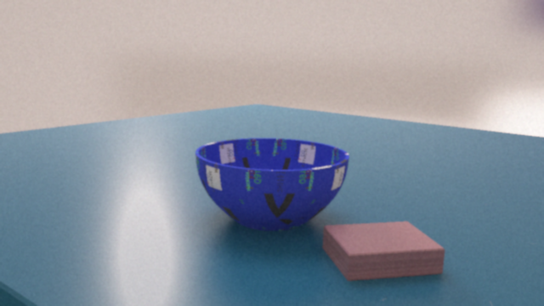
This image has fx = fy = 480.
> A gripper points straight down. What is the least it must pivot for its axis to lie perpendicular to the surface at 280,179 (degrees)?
86°
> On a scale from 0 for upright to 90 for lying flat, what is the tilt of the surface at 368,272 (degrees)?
0°
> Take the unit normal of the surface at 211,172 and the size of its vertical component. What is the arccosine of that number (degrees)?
85°
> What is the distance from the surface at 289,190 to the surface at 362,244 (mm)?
65mm
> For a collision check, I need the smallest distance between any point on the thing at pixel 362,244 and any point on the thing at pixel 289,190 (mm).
21mm
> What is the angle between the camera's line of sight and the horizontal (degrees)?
12°
